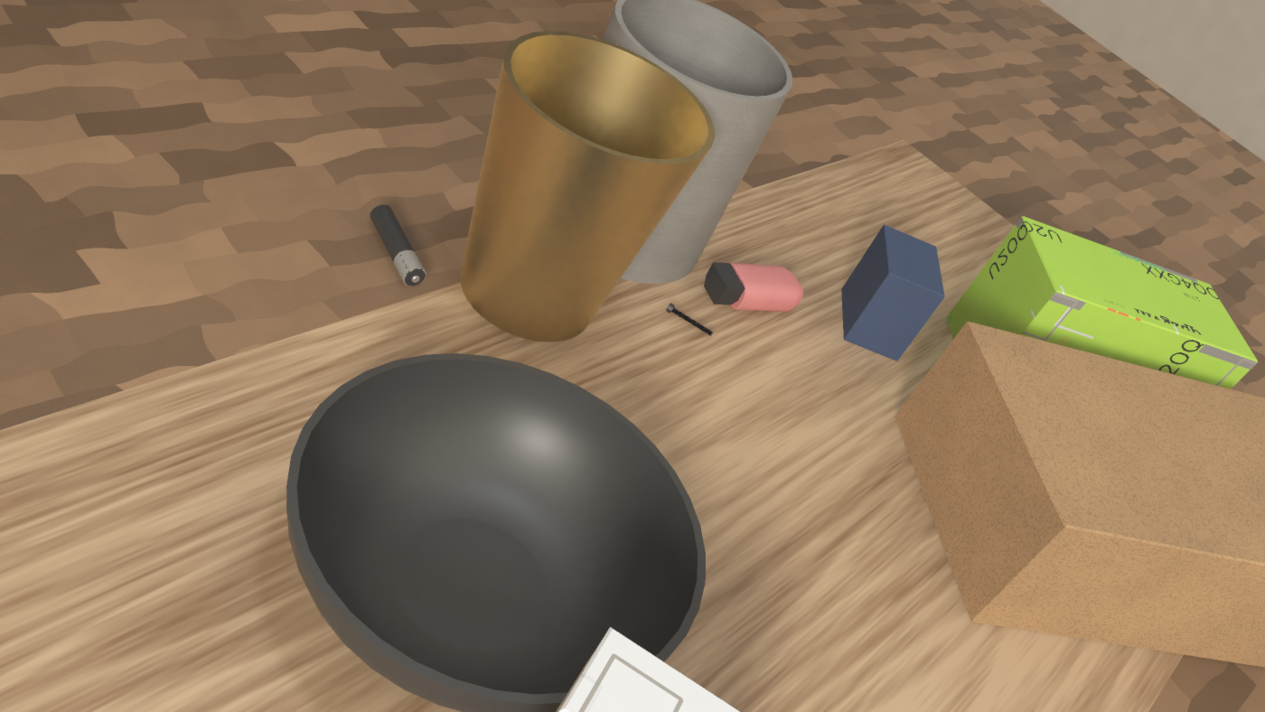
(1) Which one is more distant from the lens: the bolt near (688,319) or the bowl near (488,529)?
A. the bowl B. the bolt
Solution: B. the bolt
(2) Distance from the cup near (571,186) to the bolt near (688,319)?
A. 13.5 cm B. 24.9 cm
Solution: A. 13.5 cm
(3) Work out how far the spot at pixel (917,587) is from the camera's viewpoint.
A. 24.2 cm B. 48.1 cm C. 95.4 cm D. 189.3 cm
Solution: B. 48.1 cm
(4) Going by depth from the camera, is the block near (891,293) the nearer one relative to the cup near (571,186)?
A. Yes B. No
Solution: B. No
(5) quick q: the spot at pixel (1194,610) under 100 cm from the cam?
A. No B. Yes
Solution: B. Yes
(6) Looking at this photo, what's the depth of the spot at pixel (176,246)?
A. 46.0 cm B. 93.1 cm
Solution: A. 46.0 cm
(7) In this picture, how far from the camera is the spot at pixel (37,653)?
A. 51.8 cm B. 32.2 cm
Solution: B. 32.2 cm
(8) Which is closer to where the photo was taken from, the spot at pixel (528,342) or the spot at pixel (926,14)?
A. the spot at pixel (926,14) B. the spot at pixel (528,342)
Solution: B. the spot at pixel (528,342)
